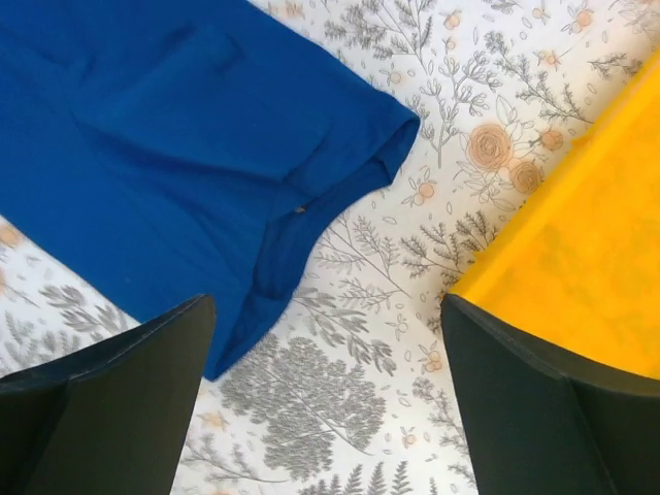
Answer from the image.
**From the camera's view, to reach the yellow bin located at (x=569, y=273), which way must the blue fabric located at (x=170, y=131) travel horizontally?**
Right

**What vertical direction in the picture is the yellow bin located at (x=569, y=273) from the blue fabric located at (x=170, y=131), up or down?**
Down

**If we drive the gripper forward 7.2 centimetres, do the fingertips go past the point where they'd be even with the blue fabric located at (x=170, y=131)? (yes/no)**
No

